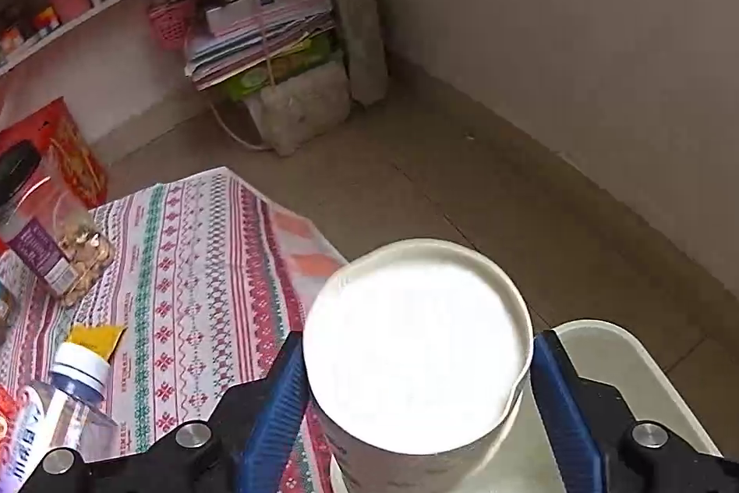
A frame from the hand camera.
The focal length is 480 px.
> If the yellow packet at <102, 339> is tapped gently on its left side as the camera sees it, so it shifts a bit, are the paper cup and the yellow packet at <102, 339> closer together or further apart afterwards?
Closer together
> If this photo were printed across a two-page spread, which page would the yellow packet at <102, 339> be on, left or right?
Left
> Suppose the lens is sharp at the distance of the yellow packet at <102, 339>. Is the paper cup blurry from being in front of the focus or behind the focus?
In front of the focus
> Compared with the paper cup, does the yellow packet at <102, 339> need the focus ring turned more toward infinity?
Yes
